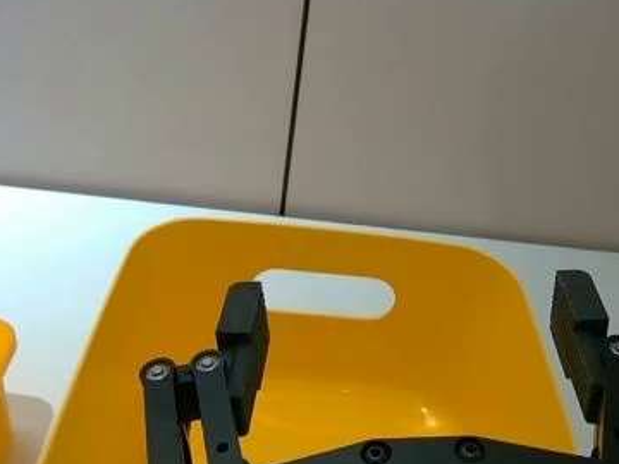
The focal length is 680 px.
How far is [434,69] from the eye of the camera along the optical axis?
0.455 m

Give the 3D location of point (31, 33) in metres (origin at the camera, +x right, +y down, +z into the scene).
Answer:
(-0.183, -0.132, 0.462)

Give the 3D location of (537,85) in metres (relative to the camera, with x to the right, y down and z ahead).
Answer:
(0.159, -0.103, 0.455)

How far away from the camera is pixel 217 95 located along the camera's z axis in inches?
19.18

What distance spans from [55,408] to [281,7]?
27.6 cm

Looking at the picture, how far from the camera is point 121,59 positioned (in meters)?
0.471

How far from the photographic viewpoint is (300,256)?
1.218 ft

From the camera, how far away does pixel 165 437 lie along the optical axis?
142 millimetres

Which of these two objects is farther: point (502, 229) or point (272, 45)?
point (502, 229)

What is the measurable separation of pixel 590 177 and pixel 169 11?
1.092ft

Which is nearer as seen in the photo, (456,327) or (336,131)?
(456,327)

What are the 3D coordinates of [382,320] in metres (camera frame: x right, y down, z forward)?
(0.044, 0.053, 0.404)

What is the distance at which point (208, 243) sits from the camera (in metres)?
0.363

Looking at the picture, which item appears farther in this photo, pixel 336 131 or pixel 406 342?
pixel 336 131

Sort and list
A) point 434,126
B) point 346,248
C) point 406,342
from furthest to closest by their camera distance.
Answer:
1. point 434,126
2. point 406,342
3. point 346,248

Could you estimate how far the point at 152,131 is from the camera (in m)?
0.513

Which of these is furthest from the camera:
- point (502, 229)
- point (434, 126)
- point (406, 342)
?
point (502, 229)

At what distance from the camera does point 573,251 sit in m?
0.569

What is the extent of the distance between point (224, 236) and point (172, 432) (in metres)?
0.223

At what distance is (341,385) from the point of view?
431mm

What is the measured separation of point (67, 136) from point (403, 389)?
307mm

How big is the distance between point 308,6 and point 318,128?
9.6 centimetres

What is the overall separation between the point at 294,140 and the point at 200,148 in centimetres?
7.3
